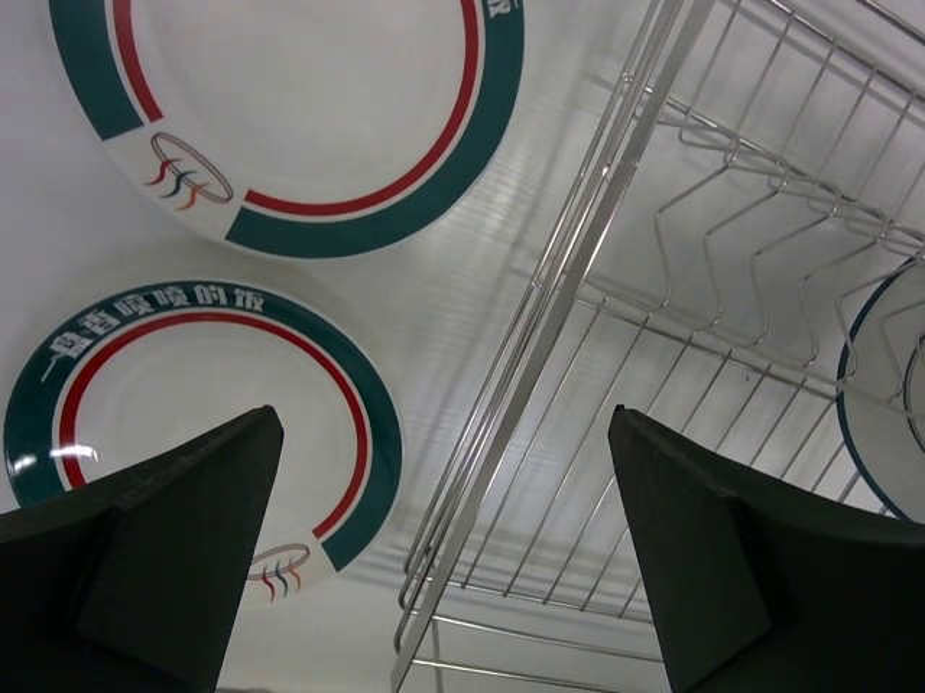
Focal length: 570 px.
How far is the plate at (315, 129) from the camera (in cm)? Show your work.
Real size ≈ 18.3 cm
Edge pixels: (94, 128), (505, 128)
Size in pixels = 505 - 94 = 411 px
Distance = focal length × real size / size in pixels = 570 × 18.3 / 411 = 25.4 cm
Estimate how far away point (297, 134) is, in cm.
26.9
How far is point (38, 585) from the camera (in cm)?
6.4
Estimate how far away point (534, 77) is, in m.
0.285
